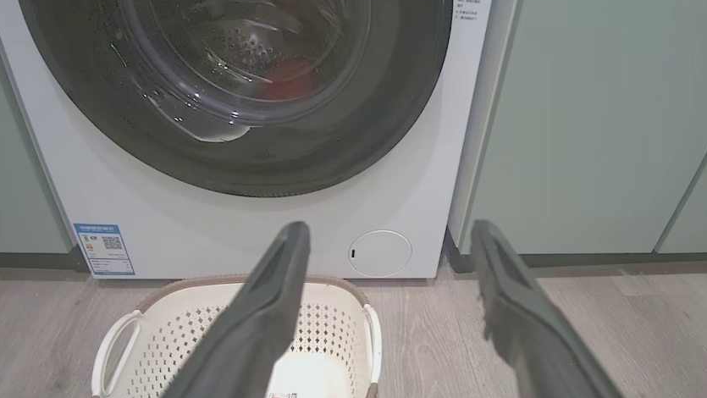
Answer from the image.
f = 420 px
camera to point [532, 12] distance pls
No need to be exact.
Roughly 52 centimetres

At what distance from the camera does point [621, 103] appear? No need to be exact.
Roughly 60 centimetres

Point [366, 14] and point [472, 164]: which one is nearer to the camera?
Point [366, 14]

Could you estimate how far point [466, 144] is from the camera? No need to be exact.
Roughly 68 centimetres

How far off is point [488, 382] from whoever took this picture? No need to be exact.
Roughly 65 centimetres

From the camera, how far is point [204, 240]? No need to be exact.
Roughly 74 centimetres

